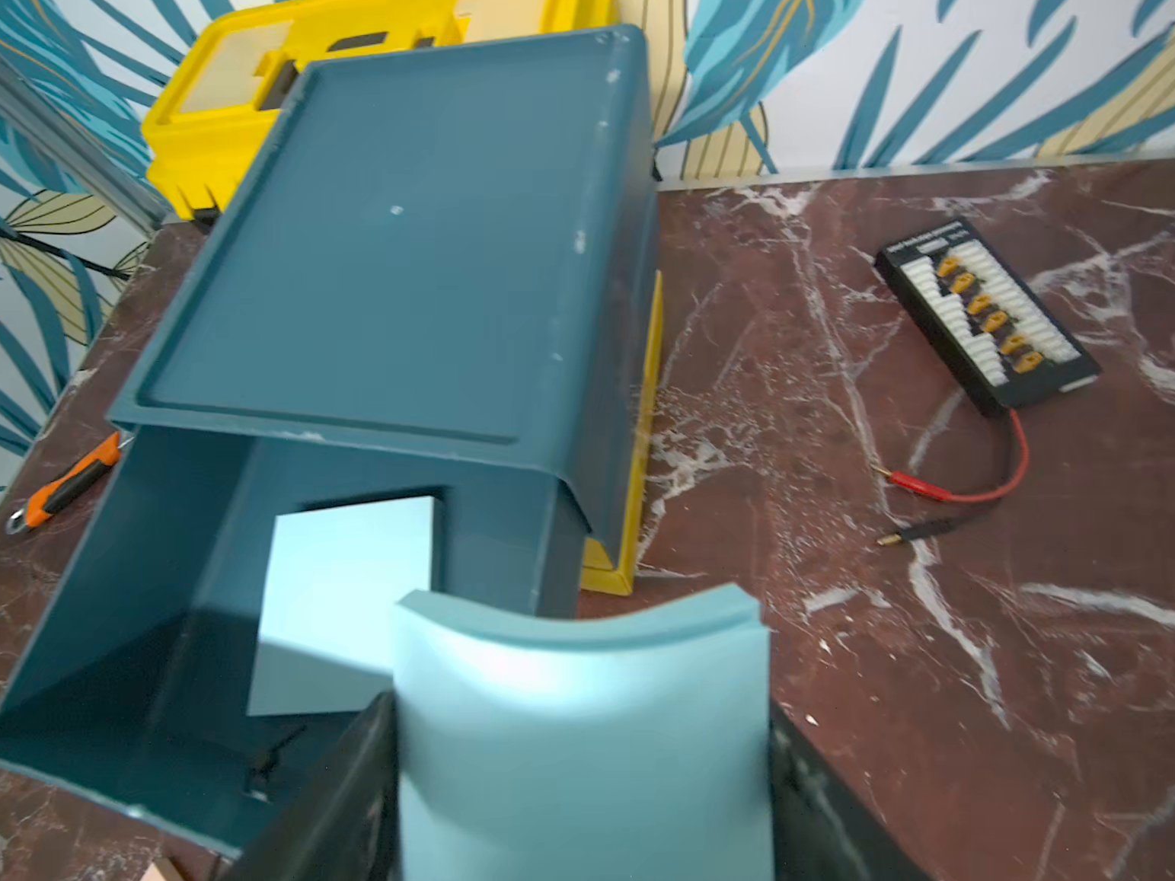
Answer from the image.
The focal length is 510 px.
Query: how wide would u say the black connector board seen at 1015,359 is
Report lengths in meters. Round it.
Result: My estimate is 0.08 meters.
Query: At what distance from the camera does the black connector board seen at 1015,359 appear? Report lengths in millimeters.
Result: Close to 345 millimeters.
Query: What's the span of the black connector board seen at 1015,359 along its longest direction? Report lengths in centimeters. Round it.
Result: Maybe 14 centimeters.
